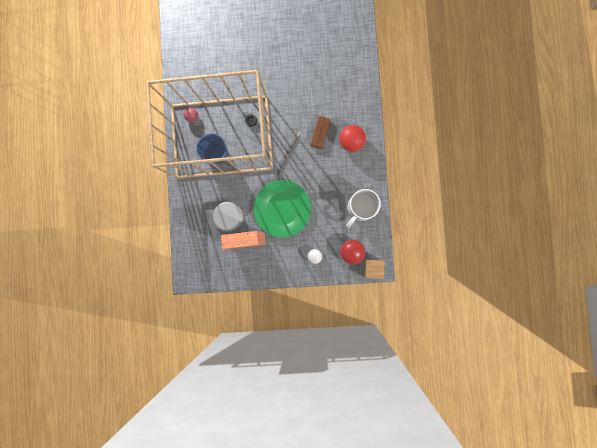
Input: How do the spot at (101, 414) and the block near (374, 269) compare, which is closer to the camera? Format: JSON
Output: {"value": "block near (374, 269)"}
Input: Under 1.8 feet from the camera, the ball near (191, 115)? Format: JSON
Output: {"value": false}
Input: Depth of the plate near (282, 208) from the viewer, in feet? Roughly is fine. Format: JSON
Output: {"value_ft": 4}
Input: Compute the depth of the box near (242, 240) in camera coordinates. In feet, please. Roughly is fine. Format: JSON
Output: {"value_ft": 3}
